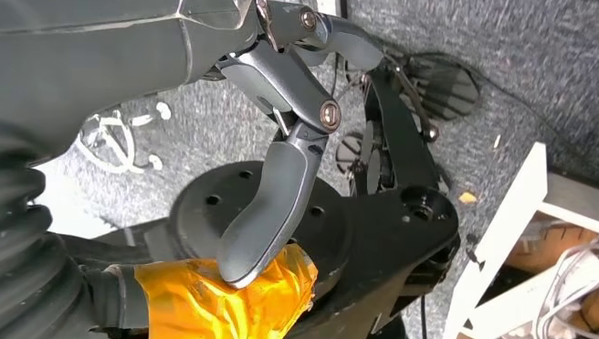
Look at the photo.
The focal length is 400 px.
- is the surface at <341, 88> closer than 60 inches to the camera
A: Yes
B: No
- A
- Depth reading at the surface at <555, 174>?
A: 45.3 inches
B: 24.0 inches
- B
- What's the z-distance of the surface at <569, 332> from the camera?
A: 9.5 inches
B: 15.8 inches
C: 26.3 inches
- C
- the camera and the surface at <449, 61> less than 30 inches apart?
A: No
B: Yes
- B
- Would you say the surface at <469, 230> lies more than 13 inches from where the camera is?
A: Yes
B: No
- A
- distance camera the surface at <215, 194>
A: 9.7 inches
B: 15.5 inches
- A
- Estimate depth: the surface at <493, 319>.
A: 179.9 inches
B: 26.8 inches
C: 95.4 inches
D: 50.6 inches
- B
